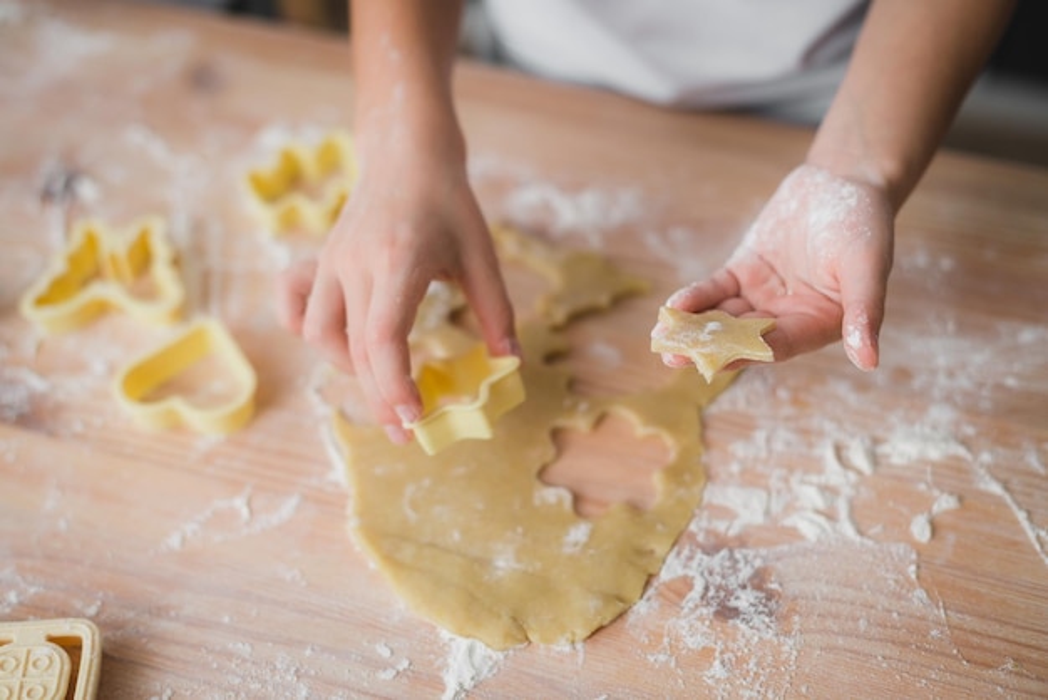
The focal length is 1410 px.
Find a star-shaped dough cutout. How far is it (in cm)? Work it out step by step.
Pixel: (712, 339)
Endpoints: (652, 332), (767, 344)
Size in the image = √((767 - 652)² + (344 - 332)²) = 116 px
Actual size ≈ 5.2 cm
Distance = focal length · actual size / size in the image = 1410 · 5.2 / 116 = 63.2 cm
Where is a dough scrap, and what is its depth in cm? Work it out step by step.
Pixel: (523, 521)
Endpoints: (382, 571), (730, 380)
Size in the image = √((730 - 382)² + (571 - 380)²) = 397 px
Actual size ≈ 18.9 cm
Distance = focal length · actual size / size in the image = 1410 · 18.9 / 397 = 67.1 cm
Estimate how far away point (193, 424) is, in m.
0.721
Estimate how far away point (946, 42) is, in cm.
70.8
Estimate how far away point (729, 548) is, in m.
0.666
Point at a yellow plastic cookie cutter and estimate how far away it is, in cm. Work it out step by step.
Pixel: (107, 278)
Endpoints: (20, 300), (174, 260)
Size in the image = √((174 - 20)² + (300 - 260)²) = 159 px
Actual size ≈ 9.0 cm
Distance = focal length · actual size / size in the image = 1410 · 9.0 / 159 = 79.8 cm
